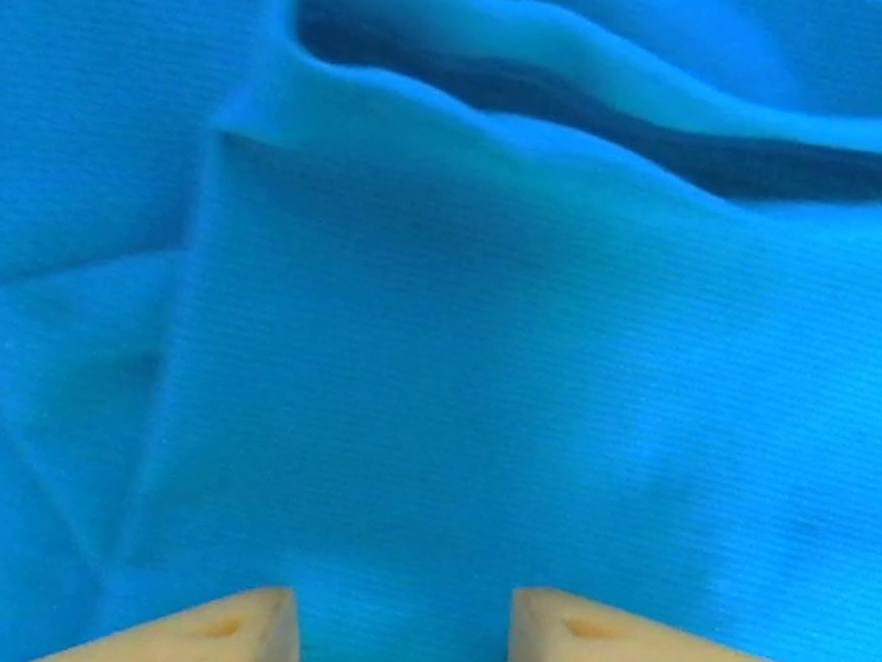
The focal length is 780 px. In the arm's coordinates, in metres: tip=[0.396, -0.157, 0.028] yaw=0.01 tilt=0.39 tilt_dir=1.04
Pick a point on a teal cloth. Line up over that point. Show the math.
Teal cloth: pixel (306, 313)
Where the gripper would land: (402, 577)
Error right in the picture ≈ -0.012 m
Error up in the picture ≈ 0.034 m
Picture right, in the arm's axes = (cos(yaw), sin(yaw)) = (cos(0.01), sin(0.01)) = (1.000, 0.010)
Picture up, in the arm's axes = (-sin(yaw), cos(yaw)) = (-0.010, 1.000)
Move = error right × picture right + error up × picture up = -0.012 × (1.000, 0.010) + 0.034 × (-0.010, 1.000) = (-0.012, 0.034) m
Target = tip + move = (0.396, -0.157) + (-0.012, 0.034) = (0.384, -0.123) m
Length of the move = √((-0.012)² + 0.034²) = 0.036 m
Lined up before the move (within 0.02 m)? 0.036 ≥ 0.02, so no
